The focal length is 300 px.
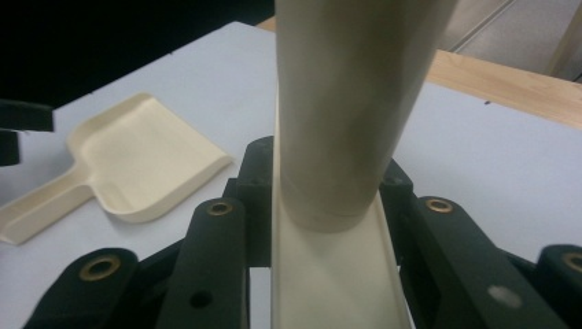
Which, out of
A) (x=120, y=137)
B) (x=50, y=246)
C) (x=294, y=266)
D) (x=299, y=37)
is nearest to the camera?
(x=299, y=37)

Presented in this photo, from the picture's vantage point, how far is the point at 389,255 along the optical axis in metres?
0.072

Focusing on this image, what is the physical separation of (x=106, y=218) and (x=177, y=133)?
10.6cm

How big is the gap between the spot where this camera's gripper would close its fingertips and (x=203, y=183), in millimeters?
161

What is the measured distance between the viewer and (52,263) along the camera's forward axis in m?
0.223

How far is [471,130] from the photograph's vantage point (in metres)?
0.250

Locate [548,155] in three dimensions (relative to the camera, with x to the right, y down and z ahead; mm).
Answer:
(193, -6, 222)

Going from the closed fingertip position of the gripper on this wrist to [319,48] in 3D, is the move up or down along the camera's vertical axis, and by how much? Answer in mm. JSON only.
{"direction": "up", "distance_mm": 25}

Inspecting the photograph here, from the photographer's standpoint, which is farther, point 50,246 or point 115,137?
point 115,137

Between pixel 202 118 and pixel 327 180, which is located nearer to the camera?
pixel 327 180

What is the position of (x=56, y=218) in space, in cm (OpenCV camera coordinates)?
(-19.7, 4.6, 25.0)

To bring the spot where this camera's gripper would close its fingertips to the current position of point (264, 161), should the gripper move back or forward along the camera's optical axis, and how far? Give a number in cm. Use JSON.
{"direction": "back", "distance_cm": 1.7}

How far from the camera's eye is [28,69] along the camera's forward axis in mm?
451

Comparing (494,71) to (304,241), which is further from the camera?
(494,71)

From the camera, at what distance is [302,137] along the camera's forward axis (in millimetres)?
61

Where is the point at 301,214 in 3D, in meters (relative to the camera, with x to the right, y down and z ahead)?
(0.003, 0.013, 0.076)

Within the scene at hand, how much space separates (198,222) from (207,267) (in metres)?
0.015

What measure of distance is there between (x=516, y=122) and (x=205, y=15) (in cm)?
59.1

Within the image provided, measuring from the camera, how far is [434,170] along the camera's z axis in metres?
0.228

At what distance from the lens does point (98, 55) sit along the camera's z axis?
0.505 metres

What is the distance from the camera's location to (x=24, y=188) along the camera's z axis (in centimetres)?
28.8

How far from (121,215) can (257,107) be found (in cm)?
16.6

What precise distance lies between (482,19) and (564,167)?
200.7 centimetres

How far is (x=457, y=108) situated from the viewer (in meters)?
0.271

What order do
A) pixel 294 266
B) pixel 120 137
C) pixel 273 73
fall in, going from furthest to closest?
pixel 273 73 → pixel 120 137 → pixel 294 266

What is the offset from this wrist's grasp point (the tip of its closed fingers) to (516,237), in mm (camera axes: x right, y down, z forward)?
(131, 39, 71)
